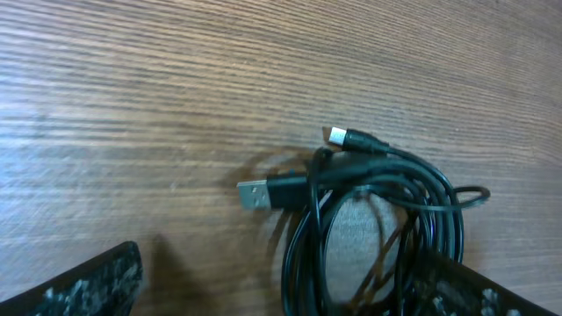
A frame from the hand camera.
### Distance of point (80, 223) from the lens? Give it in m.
0.100 m

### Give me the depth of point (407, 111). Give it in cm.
16.6 cm

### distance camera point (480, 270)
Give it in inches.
7.3 in

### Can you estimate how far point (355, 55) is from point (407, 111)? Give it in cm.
4.6 cm

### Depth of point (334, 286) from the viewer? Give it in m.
0.140 m

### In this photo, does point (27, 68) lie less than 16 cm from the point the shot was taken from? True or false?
true

